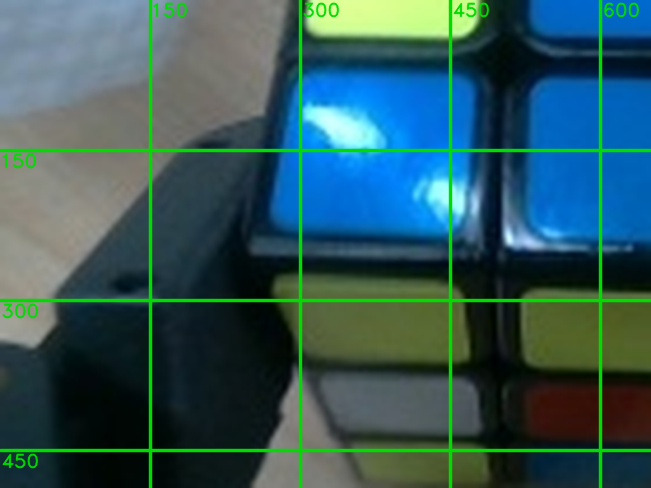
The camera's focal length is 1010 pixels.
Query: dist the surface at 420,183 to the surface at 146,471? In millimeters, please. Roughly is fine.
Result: 25 millimetres.
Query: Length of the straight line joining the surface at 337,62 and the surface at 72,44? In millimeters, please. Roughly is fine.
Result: 36 millimetres.
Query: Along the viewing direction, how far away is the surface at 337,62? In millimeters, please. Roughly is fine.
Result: 71 millimetres.
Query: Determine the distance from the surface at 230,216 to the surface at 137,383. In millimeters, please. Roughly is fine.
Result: 14 millimetres.
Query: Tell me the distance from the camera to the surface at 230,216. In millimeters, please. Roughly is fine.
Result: 74 millimetres.
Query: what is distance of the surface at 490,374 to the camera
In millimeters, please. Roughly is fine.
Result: 77 millimetres.
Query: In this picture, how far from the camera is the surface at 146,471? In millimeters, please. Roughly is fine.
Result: 69 millimetres.
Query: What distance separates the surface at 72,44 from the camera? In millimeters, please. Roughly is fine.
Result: 97 millimetres.
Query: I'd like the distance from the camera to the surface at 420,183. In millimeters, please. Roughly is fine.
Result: 65 millimetres.
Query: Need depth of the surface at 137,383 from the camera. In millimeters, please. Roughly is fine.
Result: 67 millimetres.
